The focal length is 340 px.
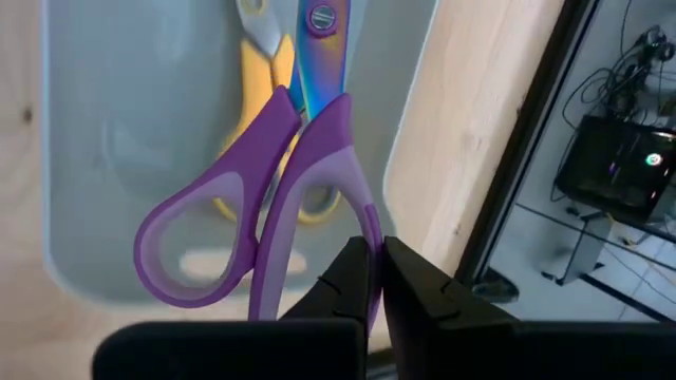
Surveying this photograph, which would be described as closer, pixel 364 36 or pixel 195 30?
pixel 195 30

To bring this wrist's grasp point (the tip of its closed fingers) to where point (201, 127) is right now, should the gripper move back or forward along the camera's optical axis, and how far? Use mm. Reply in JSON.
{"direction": "forward", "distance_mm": 67}

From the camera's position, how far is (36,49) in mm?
137

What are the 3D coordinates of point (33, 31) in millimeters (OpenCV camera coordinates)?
(-121, -64, 134)

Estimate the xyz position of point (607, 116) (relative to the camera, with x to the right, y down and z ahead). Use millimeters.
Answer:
(1684, -470, 2116)

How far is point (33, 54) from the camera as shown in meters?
0.137

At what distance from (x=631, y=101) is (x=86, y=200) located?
9.380ft

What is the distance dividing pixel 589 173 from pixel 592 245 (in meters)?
0.753

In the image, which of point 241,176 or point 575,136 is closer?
point 241,176

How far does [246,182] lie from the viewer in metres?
0.100

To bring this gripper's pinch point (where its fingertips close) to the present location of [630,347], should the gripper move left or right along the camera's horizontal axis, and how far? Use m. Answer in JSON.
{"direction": "right", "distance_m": 0.019}

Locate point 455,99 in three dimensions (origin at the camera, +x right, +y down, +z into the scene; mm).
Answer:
(89, -70, 259)

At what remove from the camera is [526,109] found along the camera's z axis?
300mm

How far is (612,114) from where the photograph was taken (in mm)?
2125

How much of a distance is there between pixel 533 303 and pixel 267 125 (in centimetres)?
310.8

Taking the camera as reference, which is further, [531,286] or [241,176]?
[531,286]

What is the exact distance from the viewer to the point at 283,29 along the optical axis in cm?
17.5

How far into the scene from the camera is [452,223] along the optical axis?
1.032 ft

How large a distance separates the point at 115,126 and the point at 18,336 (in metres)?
0.121

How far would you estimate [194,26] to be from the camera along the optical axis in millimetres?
158

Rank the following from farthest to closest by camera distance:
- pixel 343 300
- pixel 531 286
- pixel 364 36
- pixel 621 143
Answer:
pixel 531 286 > pixel 621 143 > pixel 364 36 > pixel 343 300

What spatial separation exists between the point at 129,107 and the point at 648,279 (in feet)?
11.508

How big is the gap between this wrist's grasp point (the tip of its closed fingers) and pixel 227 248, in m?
0.130

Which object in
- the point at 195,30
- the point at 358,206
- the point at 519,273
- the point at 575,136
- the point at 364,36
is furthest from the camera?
the point at 519,273

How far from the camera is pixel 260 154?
0.100 m

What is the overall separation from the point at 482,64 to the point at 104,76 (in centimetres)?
24.3

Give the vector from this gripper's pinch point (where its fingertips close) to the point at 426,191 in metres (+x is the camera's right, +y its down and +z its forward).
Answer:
(0.062, -0.019, 0.173)
